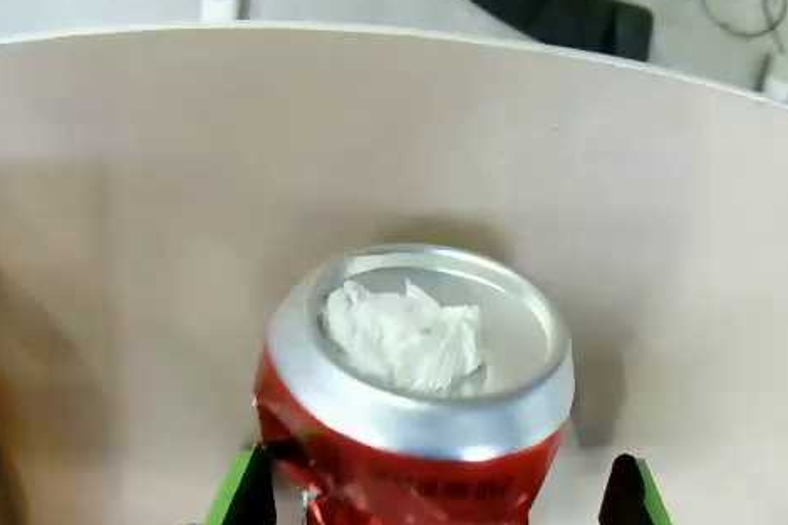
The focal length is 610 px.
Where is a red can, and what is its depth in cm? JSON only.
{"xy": [421, 483], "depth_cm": 10.0}
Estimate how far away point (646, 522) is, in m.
0.12
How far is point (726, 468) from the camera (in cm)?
16.2
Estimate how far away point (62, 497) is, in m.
0.16
